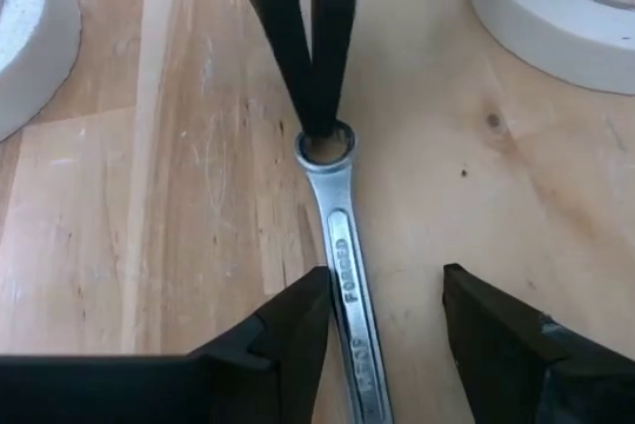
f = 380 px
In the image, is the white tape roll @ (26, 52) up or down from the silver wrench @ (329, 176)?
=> up
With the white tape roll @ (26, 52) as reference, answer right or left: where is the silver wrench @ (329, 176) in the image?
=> right
